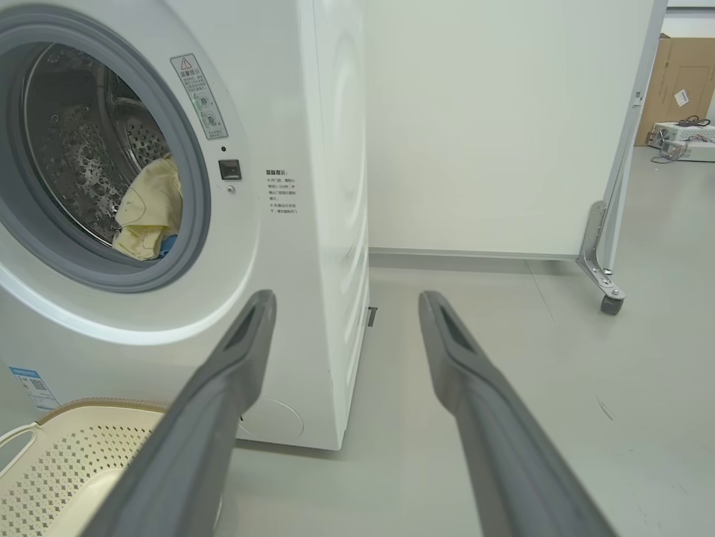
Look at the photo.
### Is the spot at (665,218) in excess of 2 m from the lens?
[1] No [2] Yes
1

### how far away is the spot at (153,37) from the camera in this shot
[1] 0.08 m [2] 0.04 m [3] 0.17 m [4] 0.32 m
4

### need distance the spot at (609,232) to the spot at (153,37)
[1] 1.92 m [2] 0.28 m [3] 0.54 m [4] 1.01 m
4

